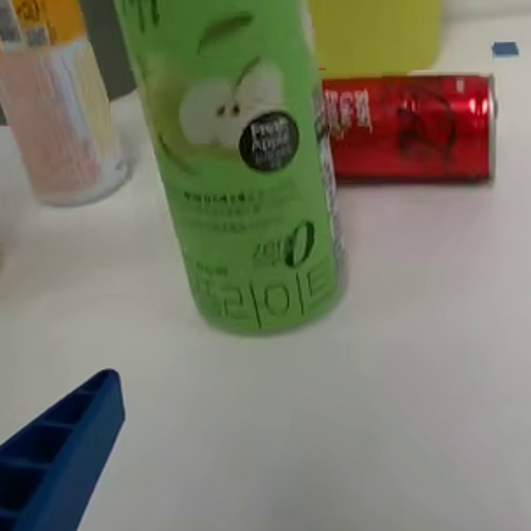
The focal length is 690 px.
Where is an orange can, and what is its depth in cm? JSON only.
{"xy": [28, 20], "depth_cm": 33.5}
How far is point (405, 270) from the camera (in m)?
0.294
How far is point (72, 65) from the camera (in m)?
0.355
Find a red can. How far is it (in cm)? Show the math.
Location: (402, 130)
Endpoints: (410, 76), (410, 179)
Span in pixels = 179 - 76 = 103 px
Actual span ≈ 5.2 cm
Depth = focal length · actual span / span in pixels = 690 · 5.2 / 103 = 34.8 cm
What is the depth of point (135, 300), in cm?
29.6
